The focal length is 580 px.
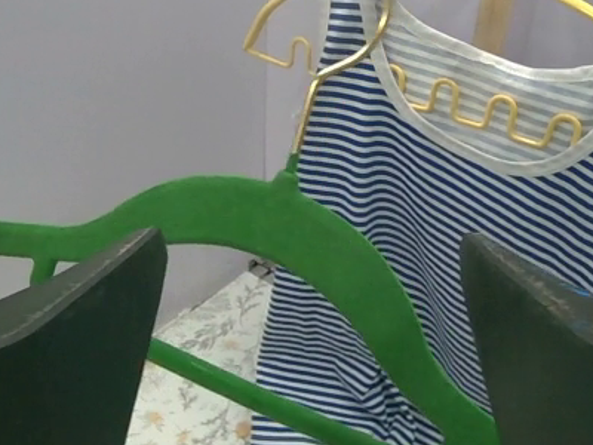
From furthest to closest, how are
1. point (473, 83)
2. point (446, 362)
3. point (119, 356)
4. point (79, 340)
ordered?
1. point (446, 362)
2. point (473, 83)
3. point (119, 356)
4. point (79, 340)

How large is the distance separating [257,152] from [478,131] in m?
0.45

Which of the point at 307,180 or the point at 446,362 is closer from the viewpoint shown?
the point at 307,180

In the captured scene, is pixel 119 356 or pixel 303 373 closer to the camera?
pixel 119 356

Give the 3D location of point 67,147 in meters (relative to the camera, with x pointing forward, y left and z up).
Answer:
(0.609, 0.239, 0.079)

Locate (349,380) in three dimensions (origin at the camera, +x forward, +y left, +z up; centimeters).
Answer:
(63.2, -5.6, -16.7)

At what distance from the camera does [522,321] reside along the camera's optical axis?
0.11 metres

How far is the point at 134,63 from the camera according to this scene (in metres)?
0.63

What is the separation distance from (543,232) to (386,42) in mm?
197

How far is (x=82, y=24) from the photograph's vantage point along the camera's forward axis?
56.6 centimetres

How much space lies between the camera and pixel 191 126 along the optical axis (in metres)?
0.73

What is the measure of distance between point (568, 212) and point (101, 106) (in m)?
0.47

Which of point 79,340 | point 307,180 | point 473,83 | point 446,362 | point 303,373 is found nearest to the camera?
point 79,340

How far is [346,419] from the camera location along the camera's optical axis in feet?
2.08

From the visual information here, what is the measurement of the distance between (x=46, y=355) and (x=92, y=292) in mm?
19

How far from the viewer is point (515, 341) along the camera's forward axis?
0.373 ft

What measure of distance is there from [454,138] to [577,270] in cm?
14.0

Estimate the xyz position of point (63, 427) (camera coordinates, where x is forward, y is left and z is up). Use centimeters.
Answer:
(9.8, 3.8, -3.3)

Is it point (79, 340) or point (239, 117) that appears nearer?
point (79, 340)

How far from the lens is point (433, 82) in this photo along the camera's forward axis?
46.1cm

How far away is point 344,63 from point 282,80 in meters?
0.32

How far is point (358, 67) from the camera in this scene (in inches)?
18.68

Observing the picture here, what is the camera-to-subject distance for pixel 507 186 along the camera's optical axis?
0.45 meters
